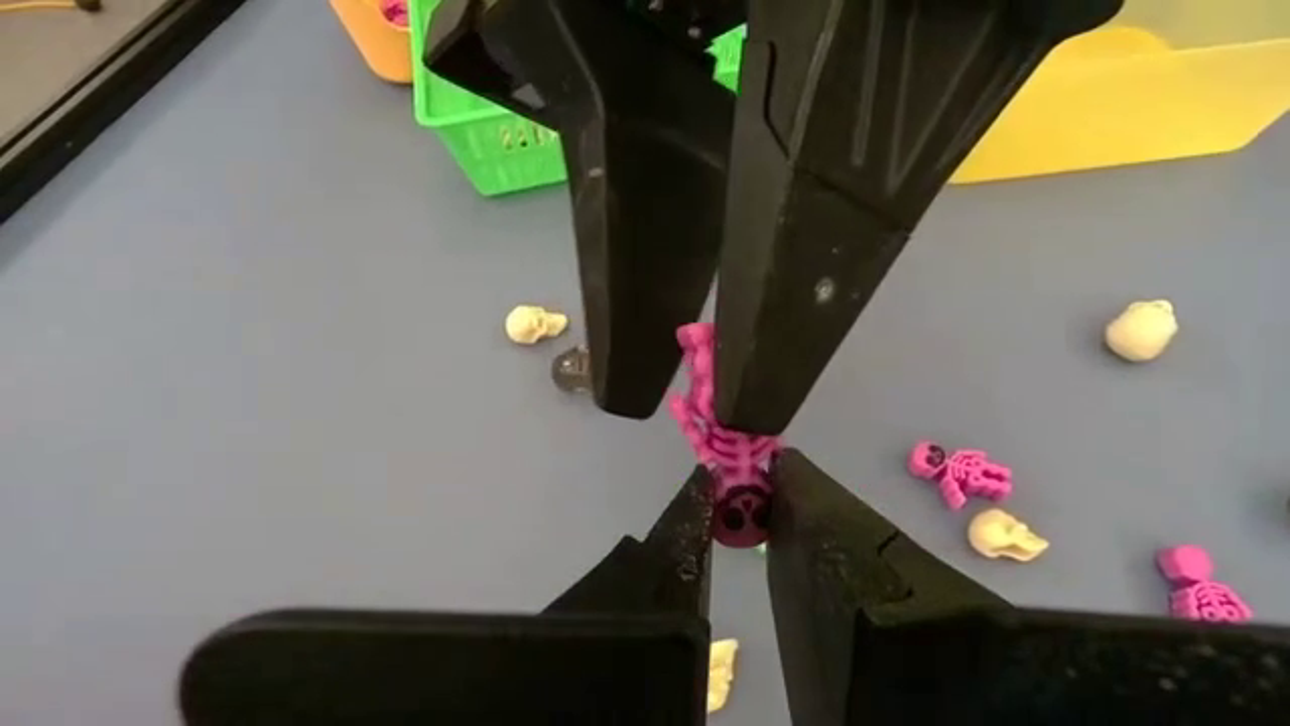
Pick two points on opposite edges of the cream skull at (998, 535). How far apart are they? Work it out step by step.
Real span ≈ 2.2 cm
Endpoints: (974, 517), (1030, 560)
Span in the image = √((1030 − 974)² + (560 − 517)²) = 71 px
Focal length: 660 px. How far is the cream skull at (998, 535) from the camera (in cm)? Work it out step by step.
Depth = focal length × real span ÷ span in the image = 660 × 2.2 ÷ 71 = 20.5 cm
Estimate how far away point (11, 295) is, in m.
0.304
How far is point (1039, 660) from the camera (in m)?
0.035
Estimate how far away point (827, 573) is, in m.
0.066
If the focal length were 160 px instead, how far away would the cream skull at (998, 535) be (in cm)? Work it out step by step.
Depth = focal length × real span ÷ span in the image = 160 × 2.2 ÷ 71 = 5.0 cm
